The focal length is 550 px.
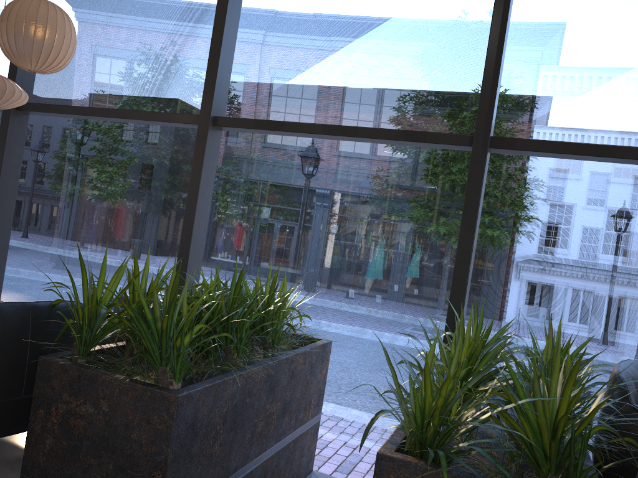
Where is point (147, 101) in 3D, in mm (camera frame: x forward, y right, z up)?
(4681, -1454, 1169)

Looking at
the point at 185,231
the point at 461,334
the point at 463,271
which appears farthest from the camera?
the point at 185,231

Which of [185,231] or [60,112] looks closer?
[185,231]

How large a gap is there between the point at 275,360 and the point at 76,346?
0.96 meters

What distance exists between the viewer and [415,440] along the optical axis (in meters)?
1.80

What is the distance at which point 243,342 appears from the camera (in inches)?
106

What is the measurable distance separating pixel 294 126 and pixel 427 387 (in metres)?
2.65

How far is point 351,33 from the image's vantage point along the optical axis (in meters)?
4.09

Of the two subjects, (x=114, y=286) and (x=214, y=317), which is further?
(x=214, y=317)

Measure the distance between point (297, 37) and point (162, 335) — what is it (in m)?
2.86

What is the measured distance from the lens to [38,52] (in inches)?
137

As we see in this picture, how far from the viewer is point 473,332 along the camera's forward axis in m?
3.09

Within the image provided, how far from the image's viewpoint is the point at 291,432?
328cm

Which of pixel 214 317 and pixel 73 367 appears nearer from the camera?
pixel 73 367

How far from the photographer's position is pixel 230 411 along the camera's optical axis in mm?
2497

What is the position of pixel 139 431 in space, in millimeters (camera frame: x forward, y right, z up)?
(2132, -693, -742)

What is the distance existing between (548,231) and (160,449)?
267cm

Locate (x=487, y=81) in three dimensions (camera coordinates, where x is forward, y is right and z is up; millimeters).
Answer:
(3536, 1079, 1007)

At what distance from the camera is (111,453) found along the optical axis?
7.12 feet

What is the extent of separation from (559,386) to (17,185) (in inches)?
194

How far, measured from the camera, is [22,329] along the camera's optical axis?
7.81ft

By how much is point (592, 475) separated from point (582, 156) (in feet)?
7.40

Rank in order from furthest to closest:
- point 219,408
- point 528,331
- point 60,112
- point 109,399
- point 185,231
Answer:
1. point 528,331
2. point 60,112
3. point 185,231
4. point 219,408
5. point 109,399
